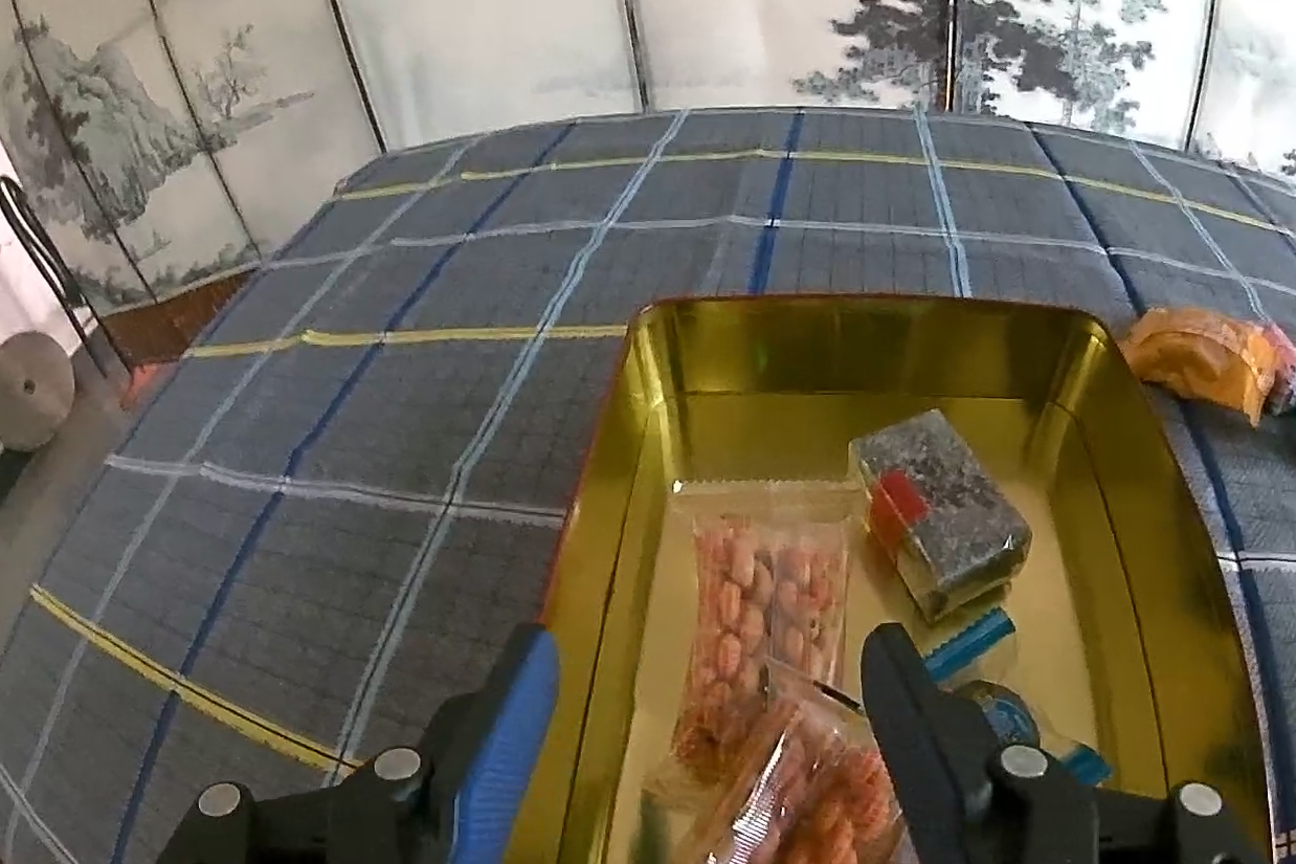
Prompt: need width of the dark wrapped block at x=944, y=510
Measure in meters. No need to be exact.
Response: Around 0.04 m.

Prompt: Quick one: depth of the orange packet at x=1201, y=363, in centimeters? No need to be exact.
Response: Around 22 cm.

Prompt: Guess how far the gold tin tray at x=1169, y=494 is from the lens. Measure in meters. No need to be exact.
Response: Around 0.16 m.

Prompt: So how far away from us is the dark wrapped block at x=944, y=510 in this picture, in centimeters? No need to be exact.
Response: Around 18 cm.

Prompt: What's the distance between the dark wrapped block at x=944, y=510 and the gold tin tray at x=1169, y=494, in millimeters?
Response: Around 73 mm.

